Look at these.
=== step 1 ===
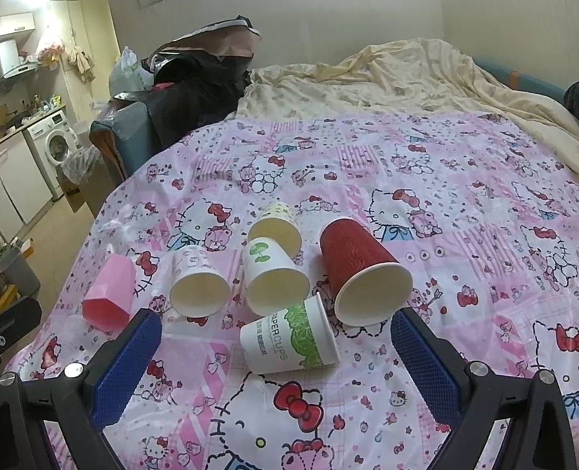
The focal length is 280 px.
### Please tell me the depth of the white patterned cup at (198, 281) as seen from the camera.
29.2 centimeters

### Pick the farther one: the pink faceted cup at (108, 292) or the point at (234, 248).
the point at (234, 248)

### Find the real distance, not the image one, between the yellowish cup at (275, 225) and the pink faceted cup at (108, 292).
22.6 centimeters

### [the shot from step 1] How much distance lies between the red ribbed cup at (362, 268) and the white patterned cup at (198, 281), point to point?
17.2 centimeters

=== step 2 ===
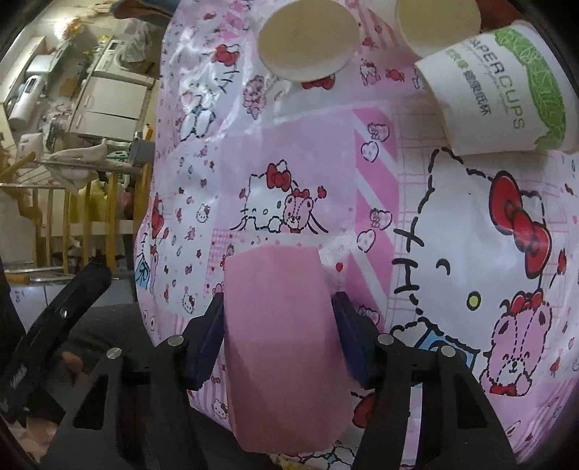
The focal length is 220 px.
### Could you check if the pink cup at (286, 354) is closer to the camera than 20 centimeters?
yes

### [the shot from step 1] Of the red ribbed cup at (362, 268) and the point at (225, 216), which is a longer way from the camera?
the point at (225, 216)

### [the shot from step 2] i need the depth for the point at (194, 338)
7.7 centimeters

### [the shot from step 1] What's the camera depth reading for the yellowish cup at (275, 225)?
35.5 centimeters

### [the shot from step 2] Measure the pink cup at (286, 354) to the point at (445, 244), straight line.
9.0 centimeters

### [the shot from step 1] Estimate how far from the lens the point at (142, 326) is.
9.4 centimeters

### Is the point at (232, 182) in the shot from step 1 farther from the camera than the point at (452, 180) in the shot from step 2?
yes

